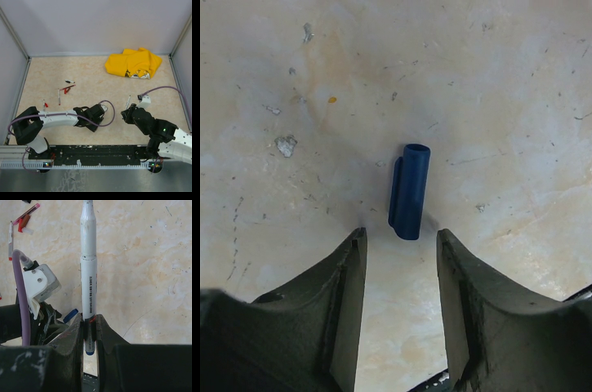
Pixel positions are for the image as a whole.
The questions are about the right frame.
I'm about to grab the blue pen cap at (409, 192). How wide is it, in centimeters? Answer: Something like 1.5 cm.
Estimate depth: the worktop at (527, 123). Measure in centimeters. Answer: 13.2 cm, roughly.
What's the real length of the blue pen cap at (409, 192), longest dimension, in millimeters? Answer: Maybe 43 mm.
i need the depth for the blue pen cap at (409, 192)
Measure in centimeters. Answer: That's 13.5 cm.
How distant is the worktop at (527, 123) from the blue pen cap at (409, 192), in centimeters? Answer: Around 5.7 cm, point to point.
